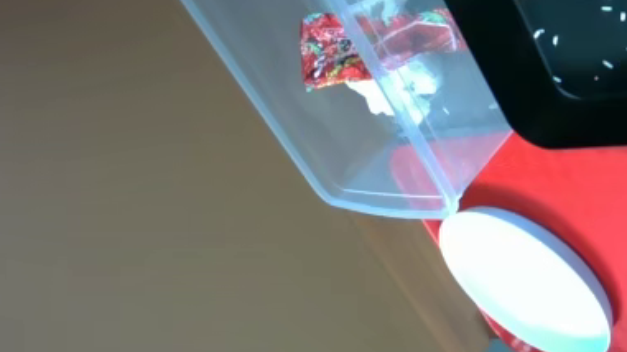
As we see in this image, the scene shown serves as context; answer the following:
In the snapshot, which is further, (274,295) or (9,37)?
(274,295)

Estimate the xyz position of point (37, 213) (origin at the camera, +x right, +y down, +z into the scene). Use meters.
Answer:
(-0.285, 0.039, 0.592)

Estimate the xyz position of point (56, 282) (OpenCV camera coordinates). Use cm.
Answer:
(-27.0, 11.4, 59.9)

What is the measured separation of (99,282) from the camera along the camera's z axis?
616 millimetres

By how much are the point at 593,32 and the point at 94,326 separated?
1.873 ft

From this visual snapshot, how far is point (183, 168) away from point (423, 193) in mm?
375

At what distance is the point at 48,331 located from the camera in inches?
23.43

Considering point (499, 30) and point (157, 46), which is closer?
point (499, 30)

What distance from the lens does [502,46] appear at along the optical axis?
30.8 cm

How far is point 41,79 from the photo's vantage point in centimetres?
59.6

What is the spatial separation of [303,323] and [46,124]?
383 mm

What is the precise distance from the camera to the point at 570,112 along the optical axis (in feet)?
1.016

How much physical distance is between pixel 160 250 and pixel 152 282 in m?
0.037

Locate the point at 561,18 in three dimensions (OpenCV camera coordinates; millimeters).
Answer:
(140, -89, 288)

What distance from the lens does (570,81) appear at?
309 mm

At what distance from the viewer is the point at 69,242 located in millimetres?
605

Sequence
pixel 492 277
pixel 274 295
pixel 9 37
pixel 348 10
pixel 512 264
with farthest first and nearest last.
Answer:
1. pixel 274 295
2. pixel 9 37
3. pixel 492 277
4. pixel 512 264
5. pixel 348 10

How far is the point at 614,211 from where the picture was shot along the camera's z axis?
346mm

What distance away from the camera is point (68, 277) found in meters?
0.604

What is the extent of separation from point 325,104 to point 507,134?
0.563 ft

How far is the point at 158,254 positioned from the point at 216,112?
0.594ft

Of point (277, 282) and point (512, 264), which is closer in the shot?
point (512, 264)

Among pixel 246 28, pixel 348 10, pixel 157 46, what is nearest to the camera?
pixel 348 10
